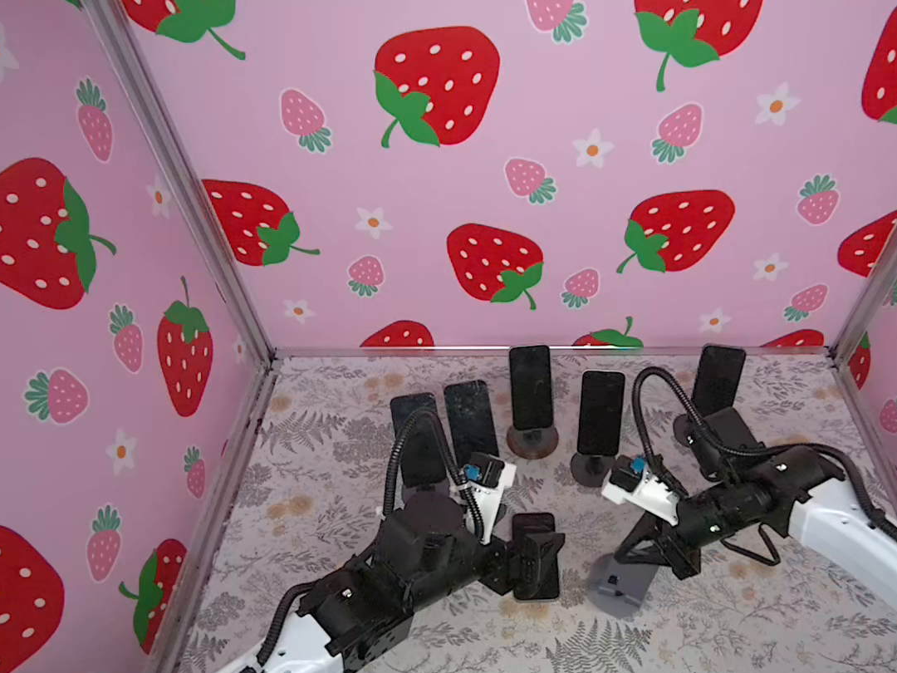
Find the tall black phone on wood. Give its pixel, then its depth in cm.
(531, 395), 100.8 cm
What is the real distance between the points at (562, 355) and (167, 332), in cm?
69.8
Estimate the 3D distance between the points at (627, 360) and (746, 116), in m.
0.480
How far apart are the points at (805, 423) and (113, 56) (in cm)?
122.2
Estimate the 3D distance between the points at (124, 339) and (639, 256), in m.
0.830
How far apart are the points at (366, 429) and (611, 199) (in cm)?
59.2
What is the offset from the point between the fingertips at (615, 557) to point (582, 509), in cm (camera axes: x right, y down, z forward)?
-1.7, -2.0, 24.1
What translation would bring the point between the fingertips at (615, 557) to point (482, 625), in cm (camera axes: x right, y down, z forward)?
-17.4, 13.0, 12.3
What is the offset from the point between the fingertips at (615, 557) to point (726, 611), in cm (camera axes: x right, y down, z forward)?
18.7, 11.4, 13.7
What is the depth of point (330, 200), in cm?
101.8
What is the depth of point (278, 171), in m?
0.968
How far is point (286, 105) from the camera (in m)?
0.900
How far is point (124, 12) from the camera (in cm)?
79.4
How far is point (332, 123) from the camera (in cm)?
92.0
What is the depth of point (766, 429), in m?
1.111
